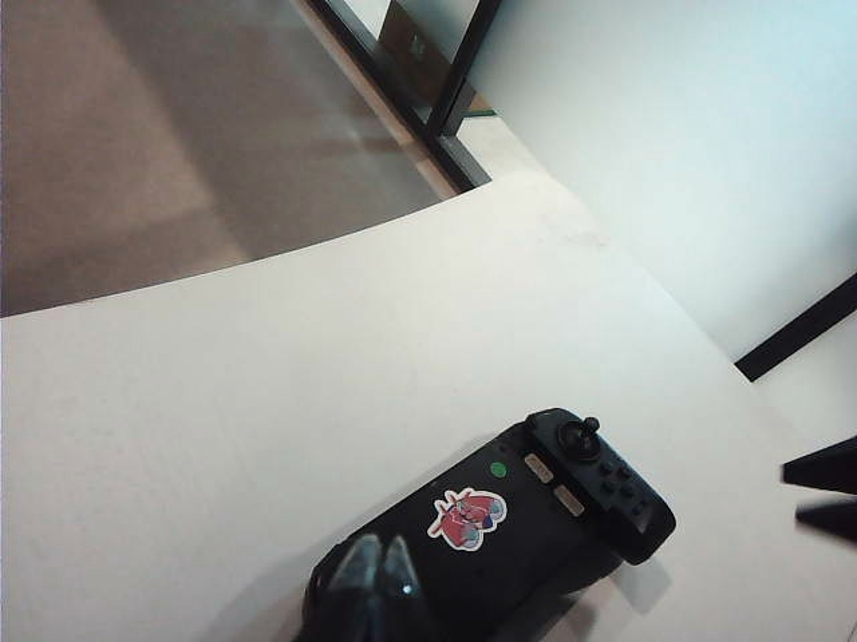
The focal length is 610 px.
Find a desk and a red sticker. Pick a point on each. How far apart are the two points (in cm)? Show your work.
Desk: at (268, 400), depth ≈ 37.1 cm
Red sticker: at (465, 515), depth ≈ 33.6 cm
Difference in the image plane ≈ 13.2 cm
Depth difference = 37.1 - 33.6 = 3.5 cm
Distance = sqrt(difference in the image plane^2 + depth difference^2) = sqrt(13.2^2 + 3.5^2) = 13.7 cm
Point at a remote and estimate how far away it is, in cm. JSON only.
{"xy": [536, 535], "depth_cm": 34.4}
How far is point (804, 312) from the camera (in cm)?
113.7
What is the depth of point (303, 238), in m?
1.48
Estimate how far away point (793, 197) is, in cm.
109.6
